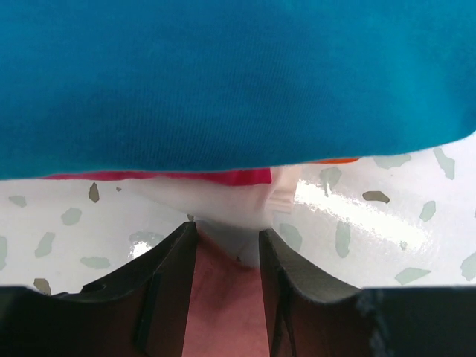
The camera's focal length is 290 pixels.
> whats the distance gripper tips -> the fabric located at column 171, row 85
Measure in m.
0.107 meters
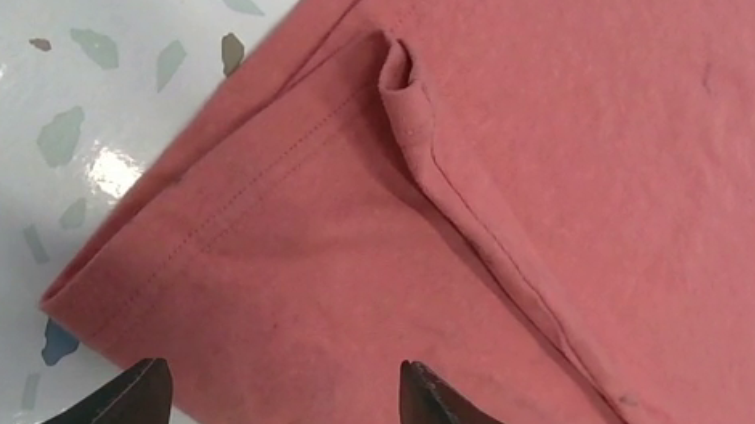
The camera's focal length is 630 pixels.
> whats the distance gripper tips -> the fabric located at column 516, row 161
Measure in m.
0.142 meters
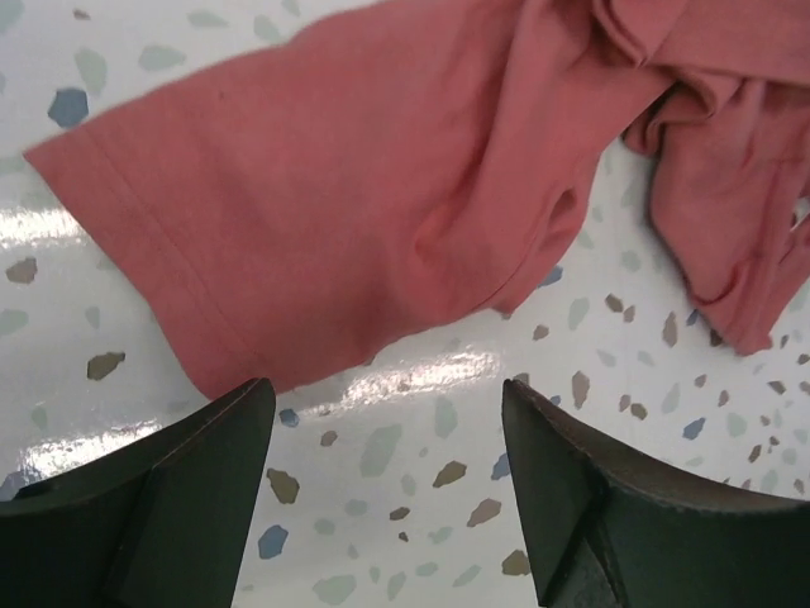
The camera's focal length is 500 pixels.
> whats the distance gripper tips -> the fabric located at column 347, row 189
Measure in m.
0.078 meters
